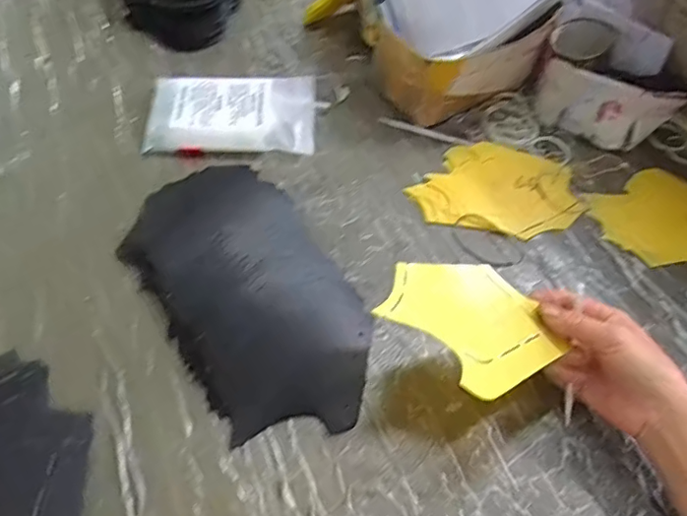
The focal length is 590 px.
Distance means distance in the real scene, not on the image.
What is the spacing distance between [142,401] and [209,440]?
6.2 centimetres

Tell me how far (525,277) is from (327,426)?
0.23 m

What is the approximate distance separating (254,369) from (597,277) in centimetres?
31.4

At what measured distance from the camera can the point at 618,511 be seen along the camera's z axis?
1.352 feet

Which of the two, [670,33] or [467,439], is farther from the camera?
[670,33]

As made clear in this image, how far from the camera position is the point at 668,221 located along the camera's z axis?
1.931ft

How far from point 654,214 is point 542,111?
159 mm

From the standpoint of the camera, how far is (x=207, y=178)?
0.58m

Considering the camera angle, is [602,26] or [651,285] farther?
[602,26]

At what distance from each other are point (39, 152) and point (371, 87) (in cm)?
36.4

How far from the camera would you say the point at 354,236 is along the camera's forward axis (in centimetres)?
55.4

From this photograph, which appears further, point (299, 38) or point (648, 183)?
point (299, 38)

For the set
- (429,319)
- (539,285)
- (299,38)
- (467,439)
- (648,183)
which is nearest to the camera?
(429,319)

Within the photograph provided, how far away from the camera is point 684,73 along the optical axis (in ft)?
1.94

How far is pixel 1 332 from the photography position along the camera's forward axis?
48.0cm

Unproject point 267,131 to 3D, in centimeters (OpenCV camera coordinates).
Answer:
(-7.8, -13.0, 60.2)

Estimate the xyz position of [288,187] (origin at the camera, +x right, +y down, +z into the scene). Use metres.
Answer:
(-0.054, -0.070, 0.583)

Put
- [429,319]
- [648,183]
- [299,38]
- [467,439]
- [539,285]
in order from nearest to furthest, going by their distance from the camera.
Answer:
[429,319], [467,439], [539,285], [648,183], [299,38]

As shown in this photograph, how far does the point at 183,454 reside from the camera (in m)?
0.43

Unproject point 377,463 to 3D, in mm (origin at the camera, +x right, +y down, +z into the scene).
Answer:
(25, 150, 428)

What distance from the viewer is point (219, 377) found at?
45.2 centimetres

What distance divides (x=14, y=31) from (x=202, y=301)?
47.6cm

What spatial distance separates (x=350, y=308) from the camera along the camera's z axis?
19.75 inches
